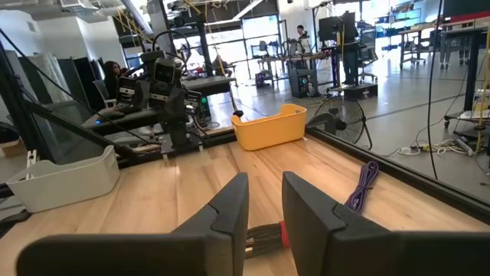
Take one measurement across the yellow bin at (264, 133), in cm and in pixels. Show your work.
Actual size ≈ 19.2 cm
Edge pixels: (235, 135), (305, 118)
Apparent size = √((305 − 235)² + (135 − 118)²) = 72 px
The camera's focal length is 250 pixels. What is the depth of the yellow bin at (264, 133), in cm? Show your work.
Depth = focal length × actual size / apparent size = 250 × 19.2 / 72 = 66.7 cm
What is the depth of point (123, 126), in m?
1.13
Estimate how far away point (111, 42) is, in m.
4.75
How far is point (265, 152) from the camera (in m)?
0.65
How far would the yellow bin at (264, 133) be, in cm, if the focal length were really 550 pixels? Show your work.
Depth = focal length × actual size / apparent size = 550 × 19.2 / 72 = 146.7 cm
